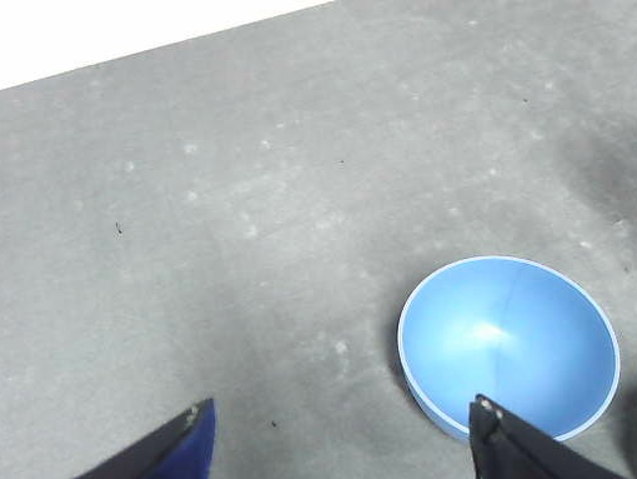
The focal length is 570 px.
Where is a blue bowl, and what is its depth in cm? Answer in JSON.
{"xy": [501, 328], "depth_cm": 46.5}
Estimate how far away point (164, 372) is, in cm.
47.4
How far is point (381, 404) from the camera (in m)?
0.450
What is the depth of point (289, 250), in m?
0.543
